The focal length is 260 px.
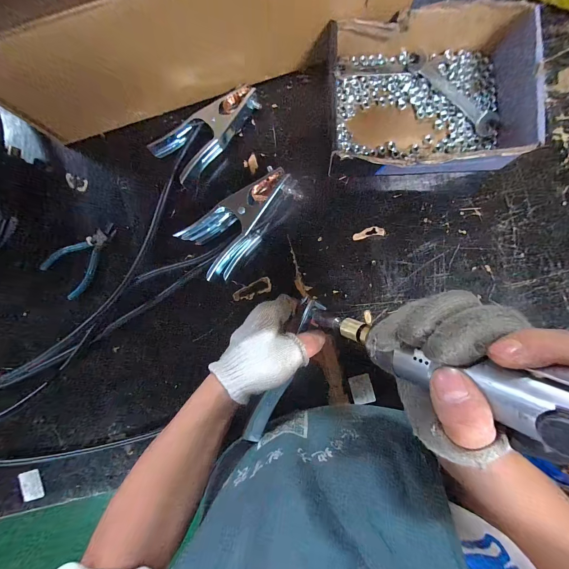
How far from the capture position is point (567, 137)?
0.366 m

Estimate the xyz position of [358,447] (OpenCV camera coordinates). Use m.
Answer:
(0.073, 0.161, 0.258)

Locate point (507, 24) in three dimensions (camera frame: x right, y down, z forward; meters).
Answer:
(0.283, -0.331, 0.331)

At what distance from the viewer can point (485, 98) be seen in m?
0.365

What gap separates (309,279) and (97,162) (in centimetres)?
36.3

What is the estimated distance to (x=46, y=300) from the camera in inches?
18.77

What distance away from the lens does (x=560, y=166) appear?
367 millimetres

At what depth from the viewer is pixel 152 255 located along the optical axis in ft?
1.241

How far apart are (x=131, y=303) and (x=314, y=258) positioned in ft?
0.883

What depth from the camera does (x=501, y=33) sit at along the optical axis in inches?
13.45

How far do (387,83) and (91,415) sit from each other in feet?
2.125

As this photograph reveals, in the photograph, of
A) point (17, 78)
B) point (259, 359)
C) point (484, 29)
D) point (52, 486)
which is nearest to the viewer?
point (259, 359)

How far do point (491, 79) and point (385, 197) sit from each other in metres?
0.218

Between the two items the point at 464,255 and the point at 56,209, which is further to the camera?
the point at 56,209

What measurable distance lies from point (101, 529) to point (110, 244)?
13.24 inches

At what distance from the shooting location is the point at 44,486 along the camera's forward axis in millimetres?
385

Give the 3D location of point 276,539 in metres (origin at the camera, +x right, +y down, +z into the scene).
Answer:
(-0.006, 0.180, 0.184)

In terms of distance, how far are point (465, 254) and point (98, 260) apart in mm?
529

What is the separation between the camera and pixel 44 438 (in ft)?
1.240

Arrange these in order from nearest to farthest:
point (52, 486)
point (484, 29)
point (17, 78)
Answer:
point (17, 78), point (484, 29), point (52, 486)

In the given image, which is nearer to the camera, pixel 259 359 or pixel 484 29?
pixel 259 359

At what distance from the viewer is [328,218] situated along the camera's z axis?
1.233 ft

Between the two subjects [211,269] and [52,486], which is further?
[52,486]
